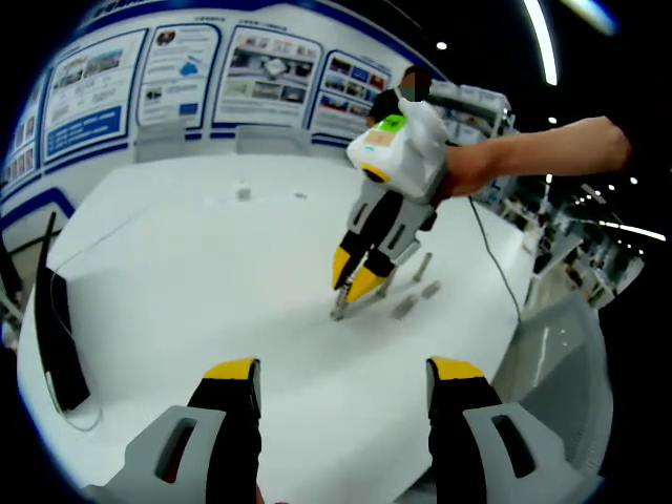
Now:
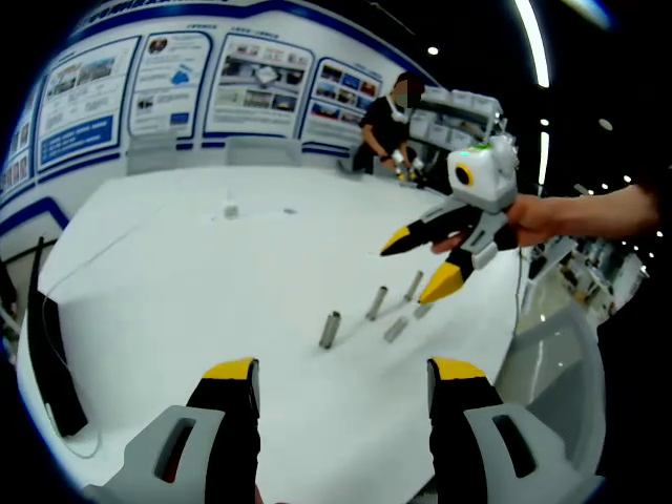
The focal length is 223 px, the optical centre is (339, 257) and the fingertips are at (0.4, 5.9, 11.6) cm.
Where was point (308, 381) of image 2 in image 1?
[314, 358]
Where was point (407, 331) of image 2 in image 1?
[415, 309]
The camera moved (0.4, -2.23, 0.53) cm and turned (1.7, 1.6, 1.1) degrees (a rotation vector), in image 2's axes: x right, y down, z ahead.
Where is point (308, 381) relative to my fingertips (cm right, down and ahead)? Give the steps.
Same point in image 1: (314, 358)
Lens distortion: too large to triangulate
Estimated depth ~ 21.5 cm
Right of the camera ~ -3.4 cm
Down from the camera ~ 13.6 cm
Offset = (right, down, depth) - fingertips = (-3.4, 13.6, 21.5) - (0.4, 5.9, 11.6) = (-3.8, 7.7, 9.9) cm
Would the fingertips close on that exact spot? no
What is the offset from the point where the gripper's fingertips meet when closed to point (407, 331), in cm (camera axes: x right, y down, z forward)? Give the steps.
Same point in image 1: (415, 309)
Lens distortion: too large to triangulate
Estimated depth ~ 31.5 cm
Right of the camera ~ 10.2 cm
Down from the camera ~ 11.2 cm
Offset = (right, down, depth) - fingertips = (10.2, 11.2, 31.5) - (0.4, 5.9, 11.6) = (9.8, 5.3, 19.9) cm
Would the fingertips close on that exact spot? no
